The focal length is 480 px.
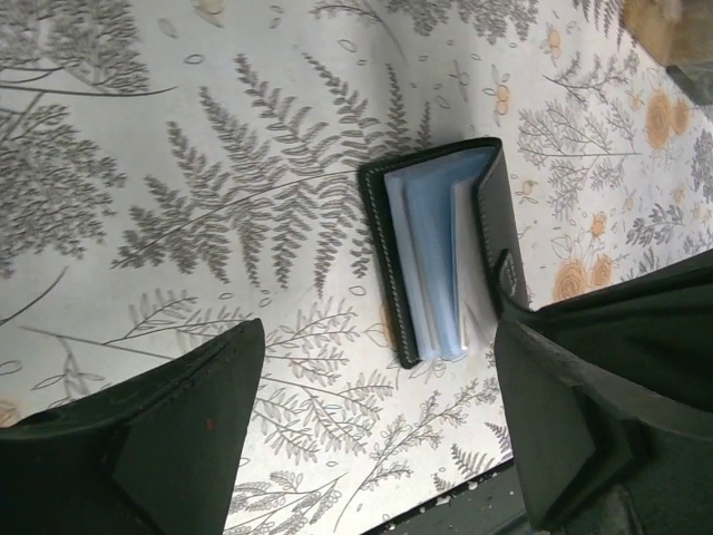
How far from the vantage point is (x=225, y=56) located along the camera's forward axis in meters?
0.182

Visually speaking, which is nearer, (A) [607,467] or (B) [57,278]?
(A) [607,467]

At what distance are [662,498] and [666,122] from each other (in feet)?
1.377

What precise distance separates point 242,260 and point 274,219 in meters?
0.021

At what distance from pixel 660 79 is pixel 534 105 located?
170 mm

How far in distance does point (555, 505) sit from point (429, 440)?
176 millimetres

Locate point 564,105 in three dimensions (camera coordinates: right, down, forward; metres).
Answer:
(0.134, -0.104, 0.300)

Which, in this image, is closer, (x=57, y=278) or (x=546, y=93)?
(x=57, y=278)

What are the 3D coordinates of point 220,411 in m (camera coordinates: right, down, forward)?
(-0.031, 0.033, 0.110)

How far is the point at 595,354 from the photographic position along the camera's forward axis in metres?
0.163

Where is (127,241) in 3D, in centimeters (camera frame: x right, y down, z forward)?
(-7.9, -0.9, 17.1)

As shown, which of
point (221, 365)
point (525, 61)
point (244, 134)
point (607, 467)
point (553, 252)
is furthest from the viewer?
point (553, 252)

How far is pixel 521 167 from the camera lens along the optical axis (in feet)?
0.930

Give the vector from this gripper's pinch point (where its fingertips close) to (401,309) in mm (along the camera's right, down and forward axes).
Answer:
(15, 0, 89)

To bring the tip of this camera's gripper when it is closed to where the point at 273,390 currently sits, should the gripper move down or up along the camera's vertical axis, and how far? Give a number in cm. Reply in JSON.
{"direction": "down", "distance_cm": 3.3}

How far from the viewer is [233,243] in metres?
0.192

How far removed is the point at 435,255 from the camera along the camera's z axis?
0.233 metres

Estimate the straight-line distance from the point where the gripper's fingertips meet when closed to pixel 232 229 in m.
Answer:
0.078

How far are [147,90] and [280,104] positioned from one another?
0.049 metres

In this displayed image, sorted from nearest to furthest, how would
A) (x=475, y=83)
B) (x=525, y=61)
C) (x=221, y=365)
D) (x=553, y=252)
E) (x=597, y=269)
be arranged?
1. (x=221, y=365)
2. (x=475, y=83)
3. (x=525, y=61)
4. (x=553, y=252)
5. (x=597, y=269)

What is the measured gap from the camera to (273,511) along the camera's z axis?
0.706ft

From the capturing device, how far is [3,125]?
0.489 ft

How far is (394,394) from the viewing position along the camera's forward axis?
9.73 inches

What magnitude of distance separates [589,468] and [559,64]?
283mm

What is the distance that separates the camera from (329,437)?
0.228 metres

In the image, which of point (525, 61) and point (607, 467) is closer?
point (607, 467)

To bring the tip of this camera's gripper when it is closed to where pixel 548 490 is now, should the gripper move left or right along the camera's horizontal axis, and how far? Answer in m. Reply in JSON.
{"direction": "right", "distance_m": 0.033}
